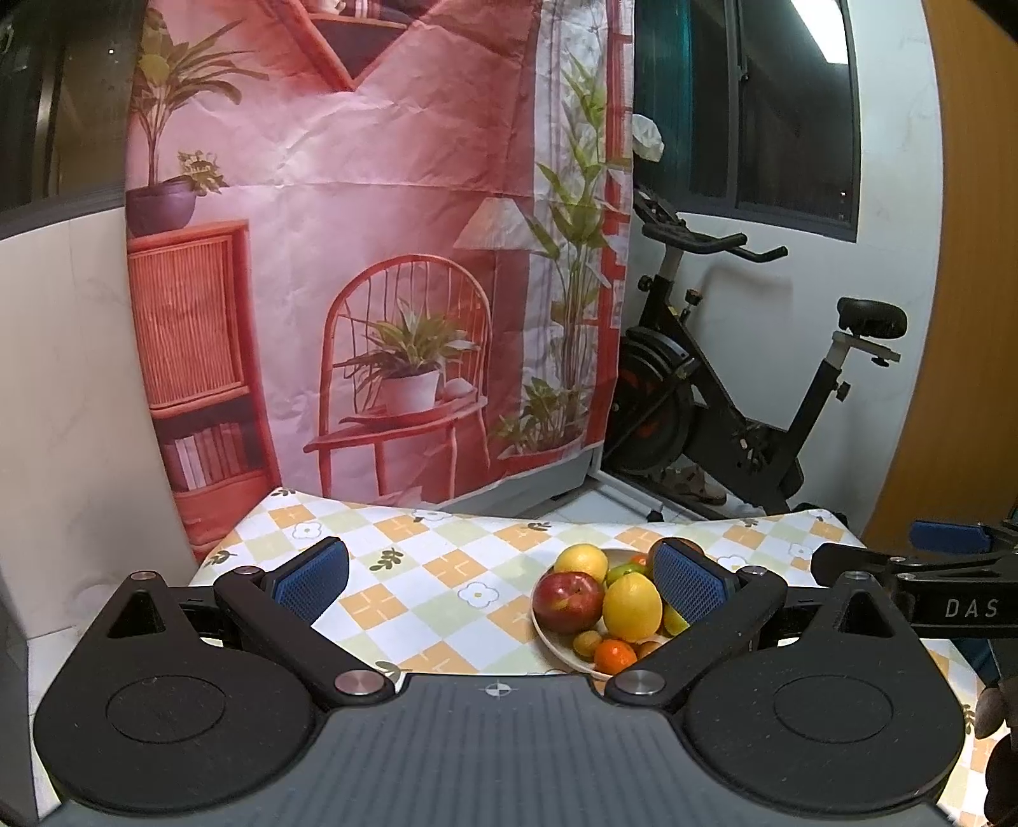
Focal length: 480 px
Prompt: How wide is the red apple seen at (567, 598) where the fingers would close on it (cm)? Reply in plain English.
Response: Width-wise, the red apple seen at (567, 598) comes in at 6.5cm.

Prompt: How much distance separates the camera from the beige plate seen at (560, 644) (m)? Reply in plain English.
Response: In this image, the depth of the beige plate seen at (560, 644) is roughly 0.417m.

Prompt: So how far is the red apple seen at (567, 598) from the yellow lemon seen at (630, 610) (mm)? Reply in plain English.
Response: The Euclidean distance from the red apple seen at (567, 598) to the yellow lemon seen at (630, 610) measures 59mm.

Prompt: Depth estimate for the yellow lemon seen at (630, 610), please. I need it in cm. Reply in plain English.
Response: The range from the camera to the yellow lemon seen at (630, 610) is 38.5cm.

